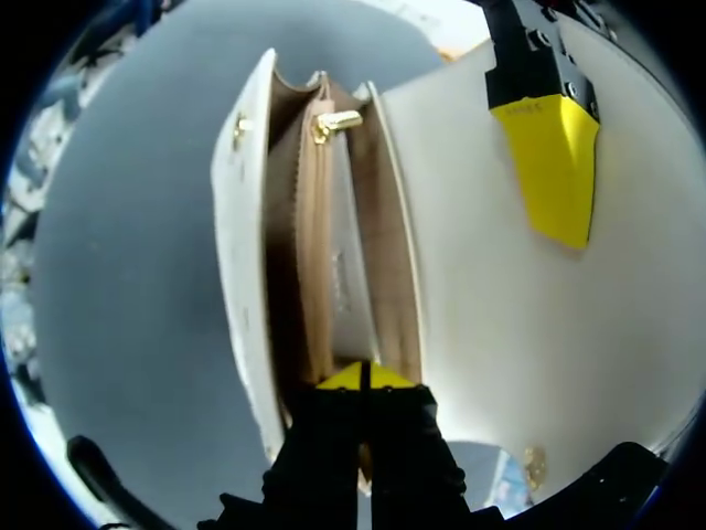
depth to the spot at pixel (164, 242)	137 mm
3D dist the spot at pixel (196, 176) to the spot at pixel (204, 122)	67 mm
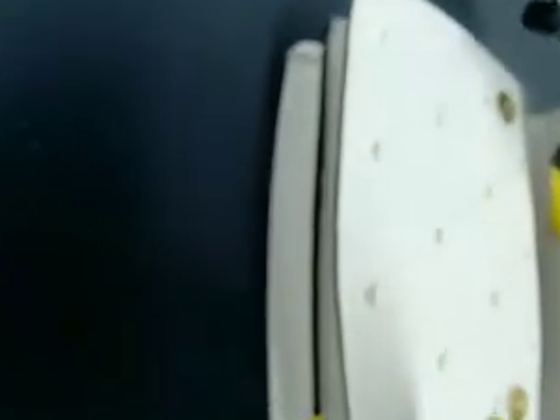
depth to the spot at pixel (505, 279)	145 mm
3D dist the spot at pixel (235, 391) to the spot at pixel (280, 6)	189 mm
